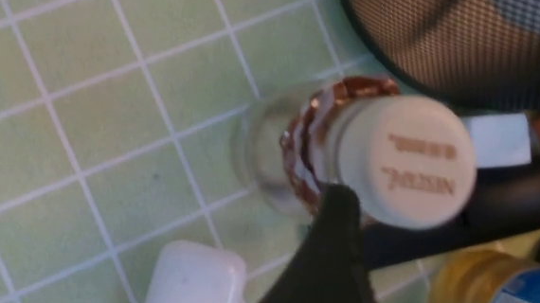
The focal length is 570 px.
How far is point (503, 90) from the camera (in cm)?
29.9
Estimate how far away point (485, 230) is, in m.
0.298
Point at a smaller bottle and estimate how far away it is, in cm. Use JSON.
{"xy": [485, 290], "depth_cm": 26.4}
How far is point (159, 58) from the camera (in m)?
0.289
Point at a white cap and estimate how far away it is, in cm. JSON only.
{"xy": [405, 149], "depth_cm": 13.6}
